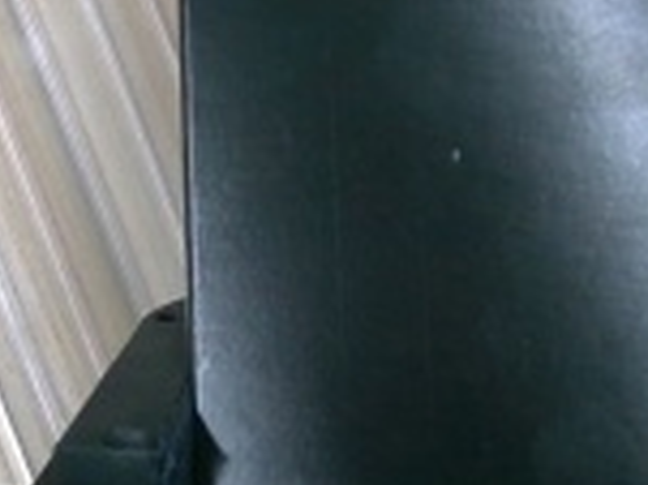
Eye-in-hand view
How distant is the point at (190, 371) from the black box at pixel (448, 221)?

26 millimetres.

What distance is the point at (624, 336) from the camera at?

79 millimetres.

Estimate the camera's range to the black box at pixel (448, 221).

81 millimetres.

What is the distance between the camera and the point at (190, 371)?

80 millimetres.

